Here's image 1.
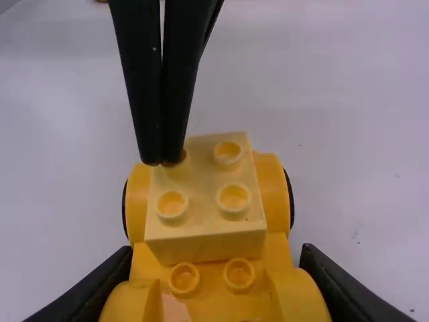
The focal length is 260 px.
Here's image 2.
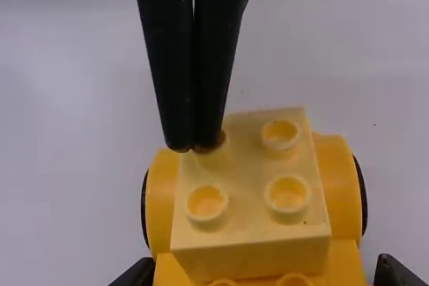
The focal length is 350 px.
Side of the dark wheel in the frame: right.
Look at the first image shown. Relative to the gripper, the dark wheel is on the right.
